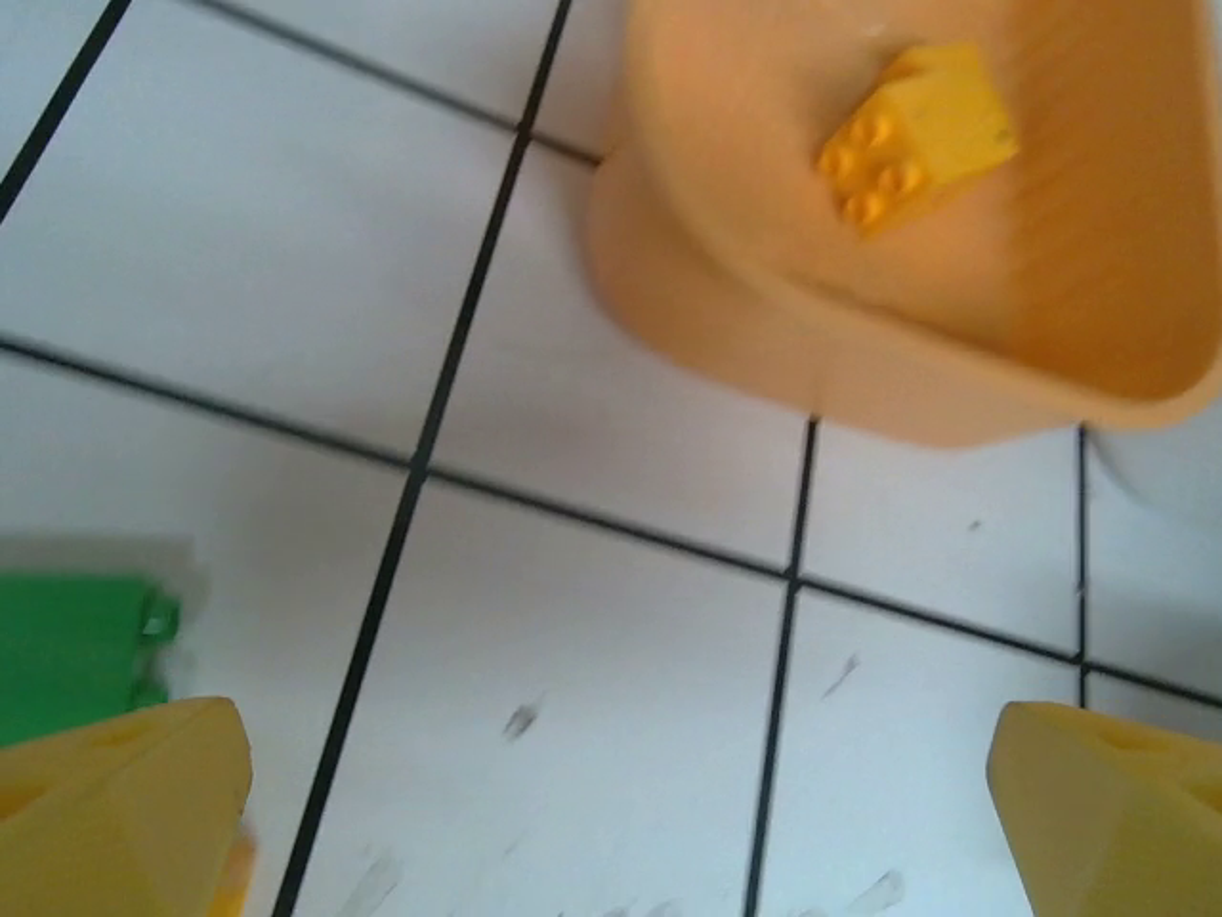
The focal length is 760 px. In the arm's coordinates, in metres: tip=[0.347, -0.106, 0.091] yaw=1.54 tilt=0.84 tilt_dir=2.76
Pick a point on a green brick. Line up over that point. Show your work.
Green brick: at (77, 660)
Where the gripper would land: (488, 725)
Error right in the picture ≈ -0.076 m
Error up in the picture ≈ 0.012 m
Picture right, in the arm's axes = (cos(yaw), sin(yaw)) = (cos(1.54), sin(1.54)) = (0.031, 1.000)
Picture up, in the arm's axes = (-sin(yaw), cos(yaw)) = (-1.000, 0.031)
Move = error right × picture right + error up × picture up = -0.076 × (0.031, 1.000) + 0.012 × (-1.000, 0.031) = (-0.014, -0.076) m
Target = tip + move = (0.347, -0.106) + (-0.014, -0.076) = (0.333, -0.182) m
Distance to move = √((-0.014)² + (-0.076)²) = 0.077 m
Lined up before the move (within 0.02 m)? 0.077 ≥ 0.02, so no
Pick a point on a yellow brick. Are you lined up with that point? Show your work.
Yellow brick: at (917, 134)
Where the gripper would land: (488, 725)
Error right in the picture ≈ 0.102 m
Error up in the picture ≈ 0.154 m
Picture right, in the arm's axes = (cos(yaw), sin(yaw)) = (cos(1.54), sin(1.54)) = (0.031, 1.000)
Picture up, in the arm's axes = (-sin(yaw), cos(yaw)) = (-1.000, 0.031)
Move = error right × picture right + error up × picture up = 0.102 × (0.031, 1.000) + 0.154 × (-1.000, 0.031) = (-0.151, 0.107) m
Target = tip + move = (0.347, -0.106) + (-0.151, 0.107) = (0.196, 0.001) m
Distance to move = √((-0.151)² + 0.107²) = 0.185 m
Lined up (within 0.02 m)? 0.185 ≥ 0.02, so no
